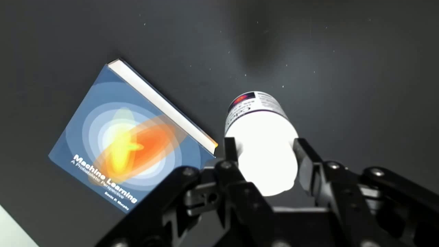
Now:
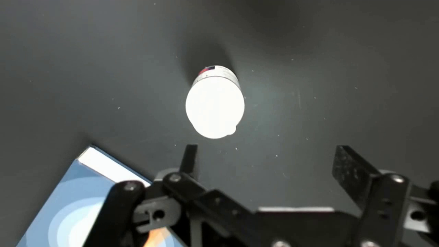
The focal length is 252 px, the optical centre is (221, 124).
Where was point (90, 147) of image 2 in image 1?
[119, 60]
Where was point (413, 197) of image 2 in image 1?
on the gripper
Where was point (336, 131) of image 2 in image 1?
[344, 65]
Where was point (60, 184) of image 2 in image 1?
[94, 85]
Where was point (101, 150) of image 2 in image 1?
[130, 65]
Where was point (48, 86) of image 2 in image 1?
out of view
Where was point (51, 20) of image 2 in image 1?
out of view
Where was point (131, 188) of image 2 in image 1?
on the gripper
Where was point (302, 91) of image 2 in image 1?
[313, 19]
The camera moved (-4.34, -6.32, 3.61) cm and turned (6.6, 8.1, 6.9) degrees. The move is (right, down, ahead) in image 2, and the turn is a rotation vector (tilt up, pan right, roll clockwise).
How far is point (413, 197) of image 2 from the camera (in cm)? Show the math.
Match in image 1: it moves with the camera, so can't triangulate
Estimated depth ≈ 11.1 cm
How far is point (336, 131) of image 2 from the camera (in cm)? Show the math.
Match in image 1: (344, 65)
Lens distortion: small
Without the rotation = (344, 65) rotated by (-6.6, -8.1, -6.9) degrees = (295, 86)
Disparity in y = 86 − 131 = -45 px
Pixels from centre = 86 − 124 = -38 px
Depth = (focal length × move down − pixels from centre × move ahead) ÷ disparity = (252 × (-6.32) − (-38) × 3.61) ÷ (-45) = (-1592.64 − (-137.18)) ÷ (-45) = -1455.46 ÷ (-45) = 32.3 cm
